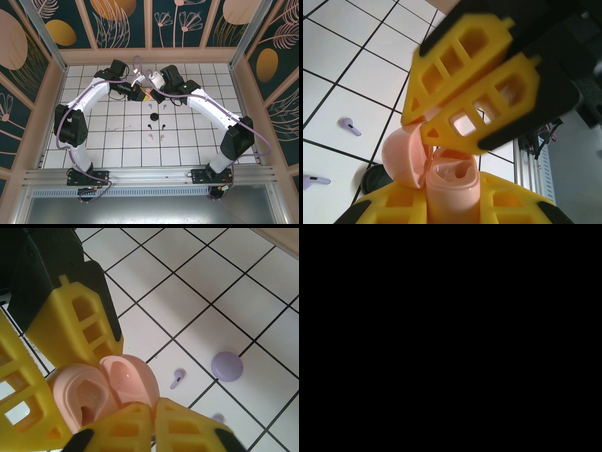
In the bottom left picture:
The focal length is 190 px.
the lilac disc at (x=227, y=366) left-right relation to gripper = Right.
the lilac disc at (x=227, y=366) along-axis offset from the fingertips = 6.8 inches.
